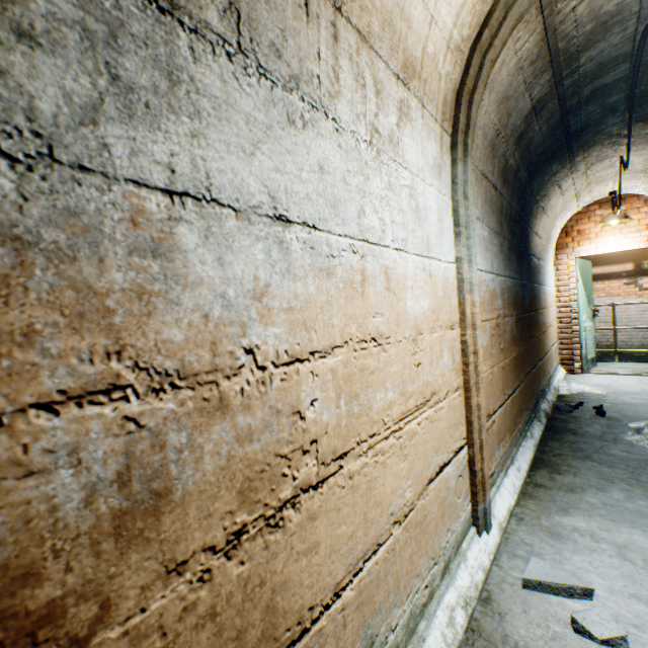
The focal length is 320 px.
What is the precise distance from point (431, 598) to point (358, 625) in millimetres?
580

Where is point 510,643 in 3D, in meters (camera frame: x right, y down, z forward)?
(0.75, 1.29, 1.31)

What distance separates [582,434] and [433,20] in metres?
3.73

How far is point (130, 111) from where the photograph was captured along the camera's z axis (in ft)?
1.74

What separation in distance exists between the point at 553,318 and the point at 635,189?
7.49 ft

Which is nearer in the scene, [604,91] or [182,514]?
[182,514]

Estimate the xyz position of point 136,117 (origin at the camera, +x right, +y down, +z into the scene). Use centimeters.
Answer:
(-31, -34, 54)

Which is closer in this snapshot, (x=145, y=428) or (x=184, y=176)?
(x=145, y=428)

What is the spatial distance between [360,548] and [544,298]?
5.02m

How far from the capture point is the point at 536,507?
2.16 meters

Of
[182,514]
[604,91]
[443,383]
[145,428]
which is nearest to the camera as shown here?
[145,428]

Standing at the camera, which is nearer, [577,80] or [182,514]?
[182,514]

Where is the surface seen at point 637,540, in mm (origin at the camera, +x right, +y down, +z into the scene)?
(1749, 1207, 1809)

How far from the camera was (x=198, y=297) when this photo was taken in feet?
1.99

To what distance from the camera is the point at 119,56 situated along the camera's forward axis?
0.52 m

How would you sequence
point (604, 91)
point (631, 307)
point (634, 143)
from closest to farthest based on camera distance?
1. point (604, 91)
2. point (634, 143)
3. point (631, 307)

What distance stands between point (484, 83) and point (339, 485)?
211cm

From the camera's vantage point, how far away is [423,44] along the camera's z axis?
1366mm

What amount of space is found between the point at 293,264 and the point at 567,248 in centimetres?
691

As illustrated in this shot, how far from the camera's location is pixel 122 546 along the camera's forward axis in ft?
1.62

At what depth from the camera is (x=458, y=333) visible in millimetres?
1735

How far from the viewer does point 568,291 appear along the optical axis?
5.92 meters

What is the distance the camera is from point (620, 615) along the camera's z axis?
1.39m
